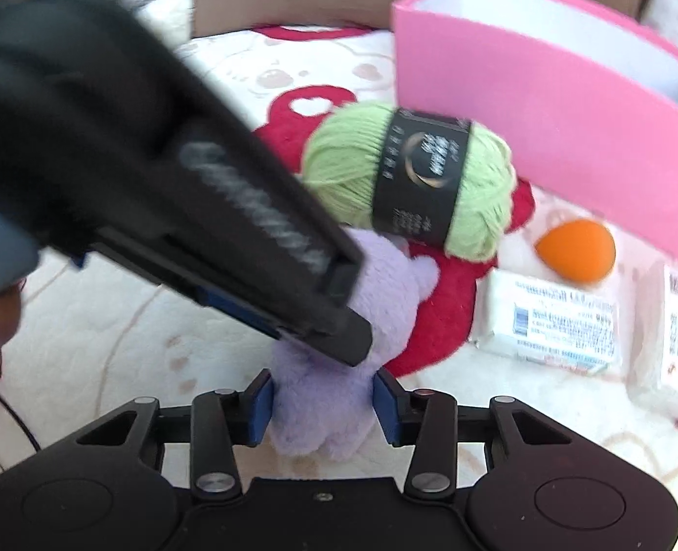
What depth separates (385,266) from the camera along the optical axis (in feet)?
0.482

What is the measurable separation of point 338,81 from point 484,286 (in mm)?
254

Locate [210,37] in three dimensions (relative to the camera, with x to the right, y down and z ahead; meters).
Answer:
(-0.190, -0.368, 0.444)

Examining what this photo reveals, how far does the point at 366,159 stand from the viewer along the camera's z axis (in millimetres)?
177

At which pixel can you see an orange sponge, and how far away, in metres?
(574, 250), 0.185 metres

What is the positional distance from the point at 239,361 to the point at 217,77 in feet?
1.136

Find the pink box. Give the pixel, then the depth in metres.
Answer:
(546,117), 0.187 metres

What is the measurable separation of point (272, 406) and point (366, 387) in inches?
1.49

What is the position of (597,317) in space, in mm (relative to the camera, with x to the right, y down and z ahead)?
(144, 21, 164)

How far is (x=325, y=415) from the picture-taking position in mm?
133

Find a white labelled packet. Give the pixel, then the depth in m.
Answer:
(550, 328), 0.165 m

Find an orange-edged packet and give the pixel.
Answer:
(672, 348)

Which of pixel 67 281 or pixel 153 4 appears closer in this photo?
pixel 67 281

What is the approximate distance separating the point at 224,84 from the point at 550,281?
371mm

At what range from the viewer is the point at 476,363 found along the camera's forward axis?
7.01 inches

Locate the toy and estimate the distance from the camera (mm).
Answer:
[321,411], 133 mm

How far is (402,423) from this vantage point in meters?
0.093

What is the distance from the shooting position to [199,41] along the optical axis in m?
0.444

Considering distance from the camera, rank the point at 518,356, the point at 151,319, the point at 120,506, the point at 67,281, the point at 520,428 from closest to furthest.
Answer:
the point at 120,506
the point at 520,428
the point at 518,356
the point at 151,319
the point at 67,281

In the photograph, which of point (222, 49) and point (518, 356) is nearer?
point (518, 356)

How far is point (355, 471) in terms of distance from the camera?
151mm

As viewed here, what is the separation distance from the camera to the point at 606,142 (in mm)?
171
